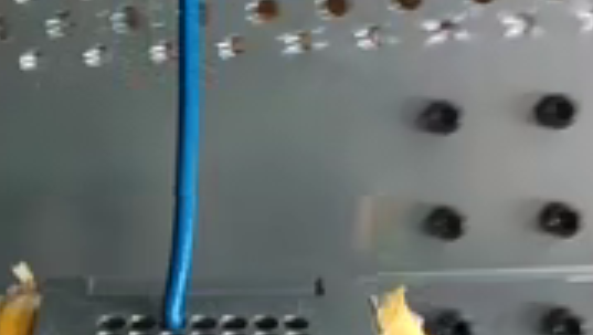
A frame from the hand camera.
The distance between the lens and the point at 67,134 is 29.3 centimeters.
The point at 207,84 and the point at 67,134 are 4.5 centimeters apart.
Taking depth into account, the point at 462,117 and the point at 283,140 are 5.0 centimeters apart.
